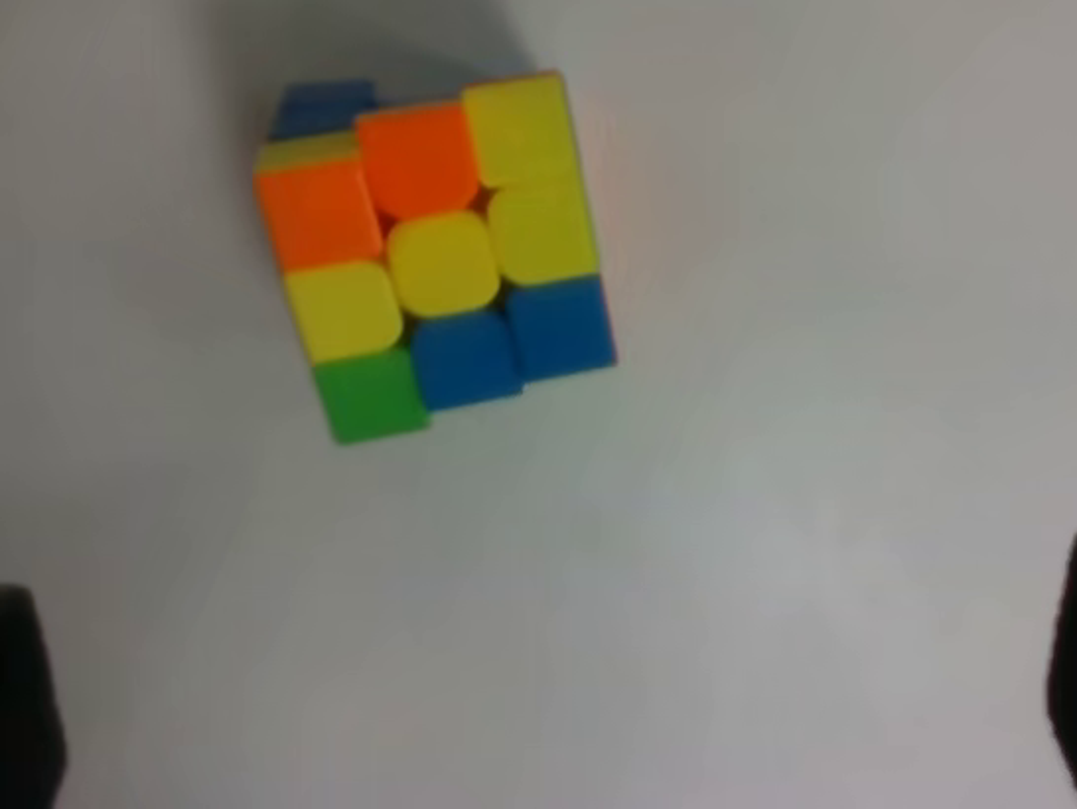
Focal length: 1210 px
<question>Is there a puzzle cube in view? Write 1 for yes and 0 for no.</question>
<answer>1</answer>
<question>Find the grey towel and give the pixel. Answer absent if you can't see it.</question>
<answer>absent</answer>
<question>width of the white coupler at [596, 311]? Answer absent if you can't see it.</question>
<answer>absent</answer>
